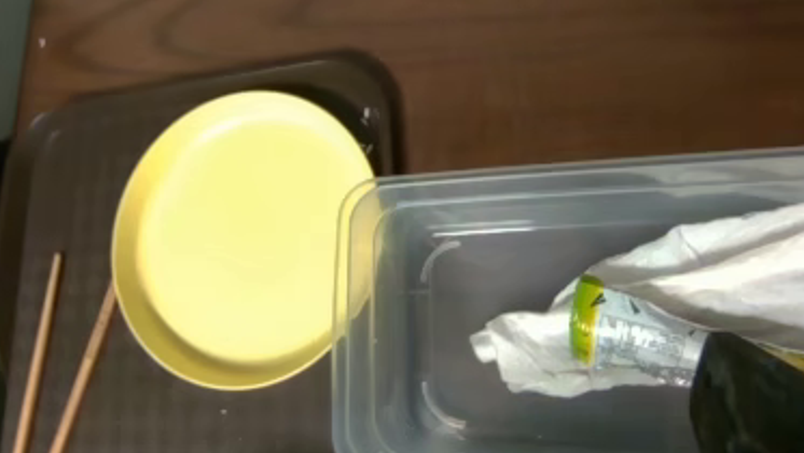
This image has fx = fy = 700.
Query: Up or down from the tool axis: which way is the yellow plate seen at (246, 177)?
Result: down
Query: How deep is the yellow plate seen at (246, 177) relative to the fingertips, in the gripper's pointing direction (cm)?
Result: 34 cm
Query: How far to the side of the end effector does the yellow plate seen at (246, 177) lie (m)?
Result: left 0.06 m
